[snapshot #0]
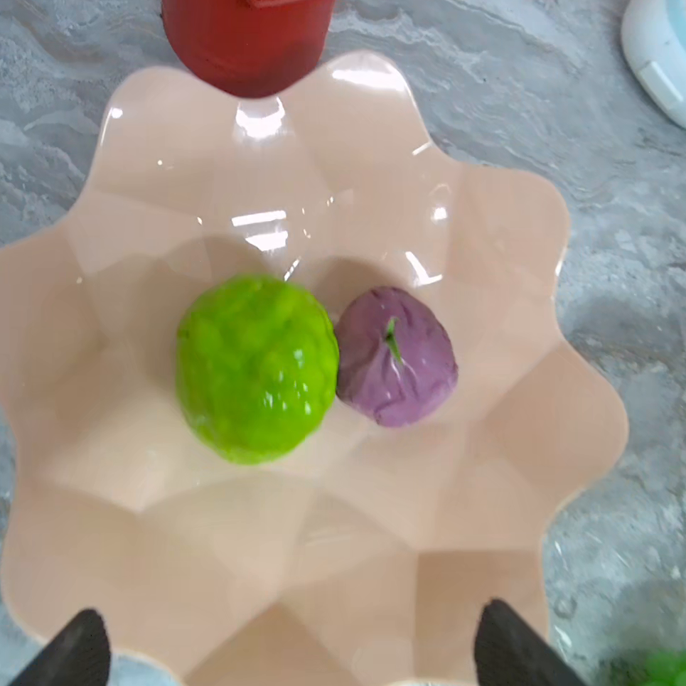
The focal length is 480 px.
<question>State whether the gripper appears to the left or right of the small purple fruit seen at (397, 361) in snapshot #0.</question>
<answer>left</answer>
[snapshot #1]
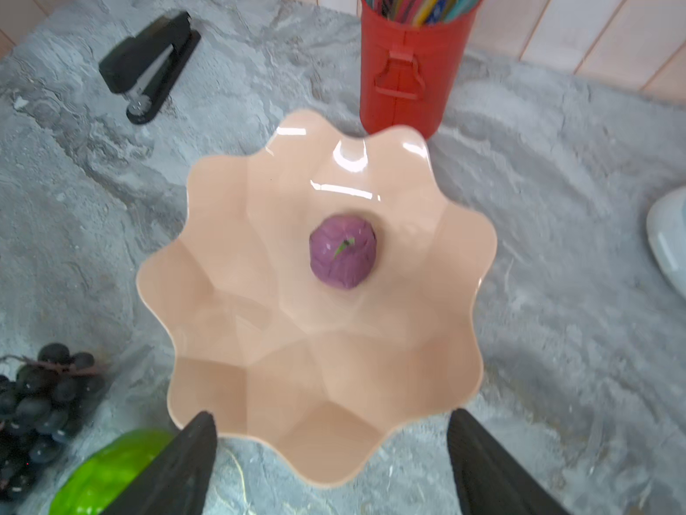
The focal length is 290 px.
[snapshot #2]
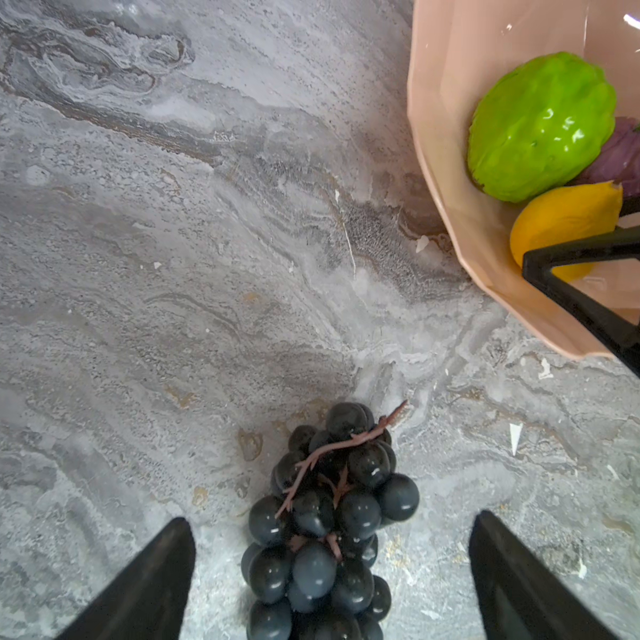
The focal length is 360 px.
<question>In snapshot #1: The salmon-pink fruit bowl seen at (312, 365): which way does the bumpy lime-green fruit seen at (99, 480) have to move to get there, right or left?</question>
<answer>right</answer>
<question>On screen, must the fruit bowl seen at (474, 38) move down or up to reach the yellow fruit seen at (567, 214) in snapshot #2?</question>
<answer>down</answer>
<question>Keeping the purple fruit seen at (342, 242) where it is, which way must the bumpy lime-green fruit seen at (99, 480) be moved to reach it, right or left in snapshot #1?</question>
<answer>right</answer>
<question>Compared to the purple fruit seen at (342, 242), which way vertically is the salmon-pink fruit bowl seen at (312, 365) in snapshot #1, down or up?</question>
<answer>down</answer>
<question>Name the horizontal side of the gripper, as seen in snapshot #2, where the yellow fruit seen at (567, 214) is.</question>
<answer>right</answer>
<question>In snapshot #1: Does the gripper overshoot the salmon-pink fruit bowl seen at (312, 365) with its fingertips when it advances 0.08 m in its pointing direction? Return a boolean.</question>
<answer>False</answer>
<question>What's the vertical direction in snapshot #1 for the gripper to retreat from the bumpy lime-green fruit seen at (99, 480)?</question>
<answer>up</answer>
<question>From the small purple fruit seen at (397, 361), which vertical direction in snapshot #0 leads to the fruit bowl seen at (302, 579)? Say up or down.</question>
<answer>down</answer>
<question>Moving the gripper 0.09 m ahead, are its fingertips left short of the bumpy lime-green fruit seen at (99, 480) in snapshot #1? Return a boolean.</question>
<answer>False</answer>
